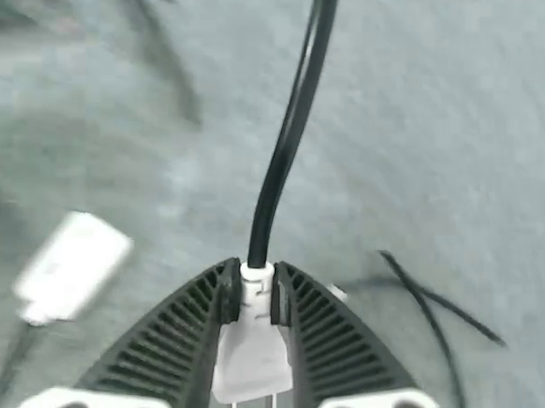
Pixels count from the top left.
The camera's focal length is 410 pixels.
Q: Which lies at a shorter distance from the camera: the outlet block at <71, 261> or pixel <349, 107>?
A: The outlet block at <71, 261>.
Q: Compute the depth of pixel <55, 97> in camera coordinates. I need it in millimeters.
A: Pixel <55, 97> sits about 242 mm away.
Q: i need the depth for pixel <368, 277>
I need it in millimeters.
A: Around 271 mm.
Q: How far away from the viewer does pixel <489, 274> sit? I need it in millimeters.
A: Close to 297 mm.
